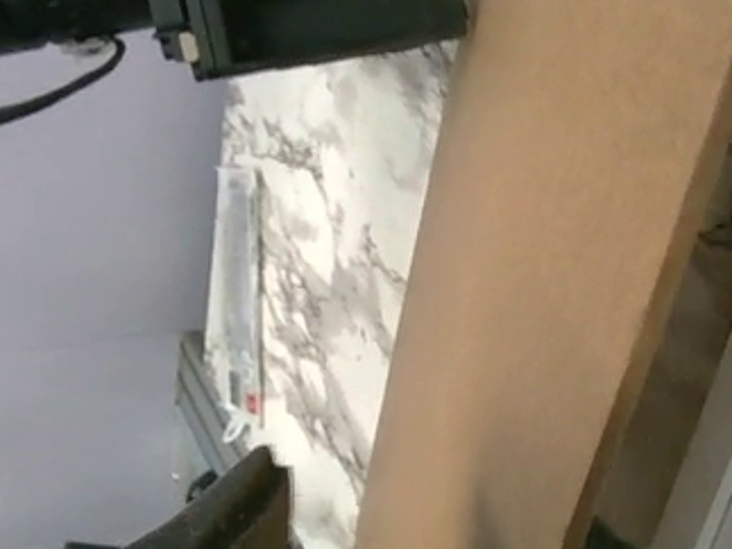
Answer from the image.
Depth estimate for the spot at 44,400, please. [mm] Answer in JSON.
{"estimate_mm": 762}
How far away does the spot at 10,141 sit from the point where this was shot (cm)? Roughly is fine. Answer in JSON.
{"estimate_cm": 67}
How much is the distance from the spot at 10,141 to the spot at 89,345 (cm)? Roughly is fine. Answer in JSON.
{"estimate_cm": 18}
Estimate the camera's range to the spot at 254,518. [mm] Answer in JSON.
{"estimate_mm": 125}
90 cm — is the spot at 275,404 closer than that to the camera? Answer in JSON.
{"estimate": true}
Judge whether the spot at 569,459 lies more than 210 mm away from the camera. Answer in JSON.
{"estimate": false}
